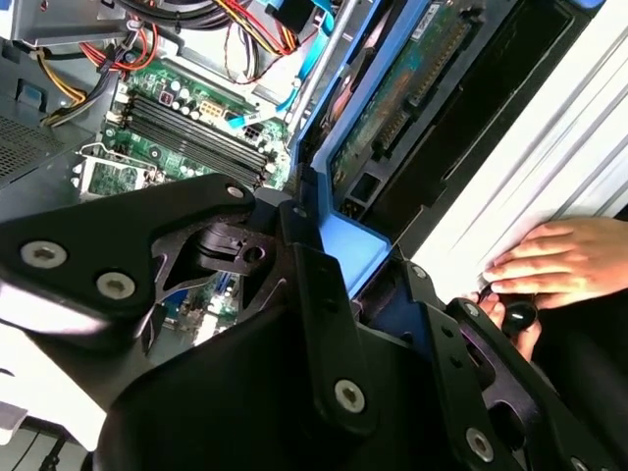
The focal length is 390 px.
Query: Answer this for the image: point <256, 386> closer to the camera than point <483, 169>? Answer yes or no.
Result: Yes.
Query: Point <372, 220> or point <620, 111>, which one's closer?
Result: point <372, 220>
Query: quick q: point <102, 147> farther from cam than point <487, 260>? Answer yes or no.
Result: No.
Query: Could you tell me how far apart point <483, 169> and point <256, 386> really are in centimetres? Digits only.
Result: 39.4
